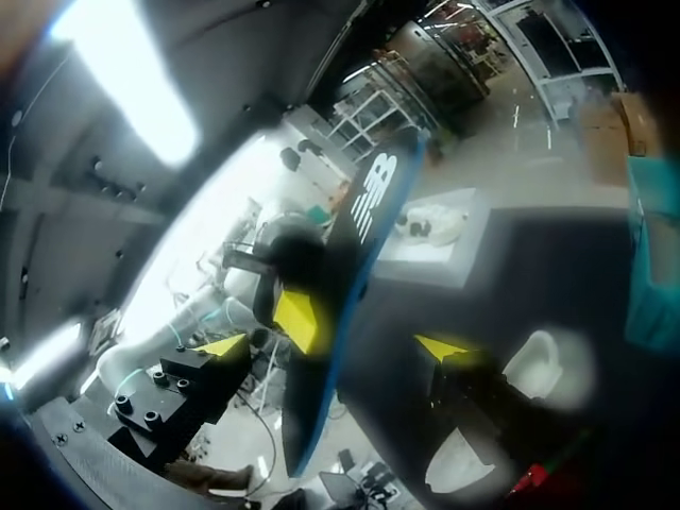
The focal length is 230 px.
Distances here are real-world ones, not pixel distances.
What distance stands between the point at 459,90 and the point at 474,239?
5.026 meters

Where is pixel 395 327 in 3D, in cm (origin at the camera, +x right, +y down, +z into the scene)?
(17.0, 19.3, 56.9)

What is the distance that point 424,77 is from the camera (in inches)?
129.87

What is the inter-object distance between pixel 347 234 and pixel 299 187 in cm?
482.2

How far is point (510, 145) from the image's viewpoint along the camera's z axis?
70.16 inches

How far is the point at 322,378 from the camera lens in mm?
112

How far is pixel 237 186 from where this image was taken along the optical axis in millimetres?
4140

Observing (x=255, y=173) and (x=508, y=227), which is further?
(x=255, y=173)

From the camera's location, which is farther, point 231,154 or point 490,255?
point 231,154

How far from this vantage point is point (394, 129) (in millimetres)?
3381

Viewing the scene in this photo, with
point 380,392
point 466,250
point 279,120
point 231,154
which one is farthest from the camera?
point 279,120

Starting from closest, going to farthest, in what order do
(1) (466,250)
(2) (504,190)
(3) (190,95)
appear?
(1) (466,250) < (2) (504,190) < (3) (190,95)

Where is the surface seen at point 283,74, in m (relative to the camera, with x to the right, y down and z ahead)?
(-0.970, -3.549, 3.249)

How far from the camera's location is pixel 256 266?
20.0 centimetres

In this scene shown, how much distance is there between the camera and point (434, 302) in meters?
0.527

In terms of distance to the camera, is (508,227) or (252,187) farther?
(252,187)

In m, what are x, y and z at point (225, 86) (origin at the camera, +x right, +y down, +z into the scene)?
(-1.785, -2.833, 2.626)

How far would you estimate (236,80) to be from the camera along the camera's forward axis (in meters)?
2.654

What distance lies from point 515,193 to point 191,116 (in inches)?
176.55

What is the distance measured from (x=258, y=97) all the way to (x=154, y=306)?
15.987 feet

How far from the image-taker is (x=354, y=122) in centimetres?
366.5

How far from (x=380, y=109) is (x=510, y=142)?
7.566ft

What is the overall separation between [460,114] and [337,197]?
354.2cm
